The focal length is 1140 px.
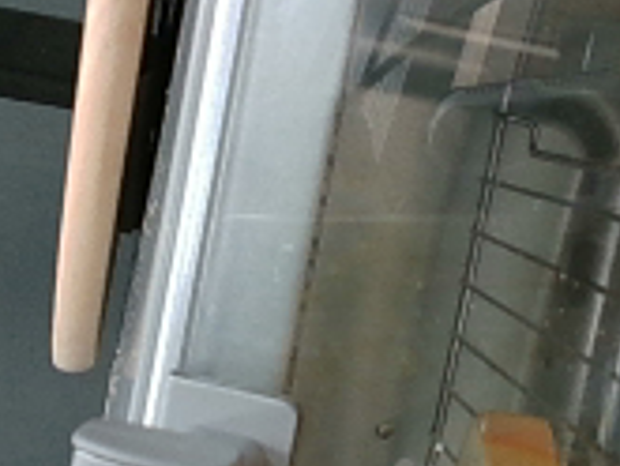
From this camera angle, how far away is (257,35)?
18.4 cm

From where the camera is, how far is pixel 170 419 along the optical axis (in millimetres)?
187

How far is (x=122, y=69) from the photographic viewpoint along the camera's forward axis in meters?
0.236

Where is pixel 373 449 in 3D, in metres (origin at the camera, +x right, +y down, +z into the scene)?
(0.011, 0.037, 0.196)

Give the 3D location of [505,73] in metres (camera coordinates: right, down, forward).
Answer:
(0.031, -0.026, 0.185)

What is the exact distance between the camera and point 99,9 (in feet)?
0.754

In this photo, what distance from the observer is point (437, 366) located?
0.195 m

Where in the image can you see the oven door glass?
[471, 238]

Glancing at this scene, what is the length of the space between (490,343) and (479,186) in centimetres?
2.8

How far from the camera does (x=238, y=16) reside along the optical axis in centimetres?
18.4

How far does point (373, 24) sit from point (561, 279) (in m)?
0.054

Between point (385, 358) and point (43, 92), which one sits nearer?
point (385, 358)

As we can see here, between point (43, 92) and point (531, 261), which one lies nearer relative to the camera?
point (531, 261)

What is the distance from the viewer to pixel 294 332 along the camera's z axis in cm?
18.9

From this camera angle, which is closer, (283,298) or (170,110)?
(283,298)

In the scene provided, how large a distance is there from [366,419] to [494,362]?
0.024 m

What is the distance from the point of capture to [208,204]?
0.187 m

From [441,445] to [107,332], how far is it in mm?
361
